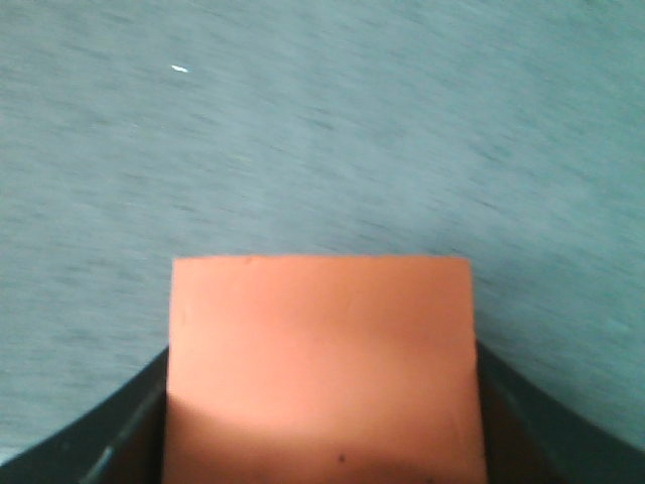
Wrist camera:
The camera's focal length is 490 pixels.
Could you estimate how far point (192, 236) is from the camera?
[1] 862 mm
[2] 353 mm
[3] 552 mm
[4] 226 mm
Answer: 4
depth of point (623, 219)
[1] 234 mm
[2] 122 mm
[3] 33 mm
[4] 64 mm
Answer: 1
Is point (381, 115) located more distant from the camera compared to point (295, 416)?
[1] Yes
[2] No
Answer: 1
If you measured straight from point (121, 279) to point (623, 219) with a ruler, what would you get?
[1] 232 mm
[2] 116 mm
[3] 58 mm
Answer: 1
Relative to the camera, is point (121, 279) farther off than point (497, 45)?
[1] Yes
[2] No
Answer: 2
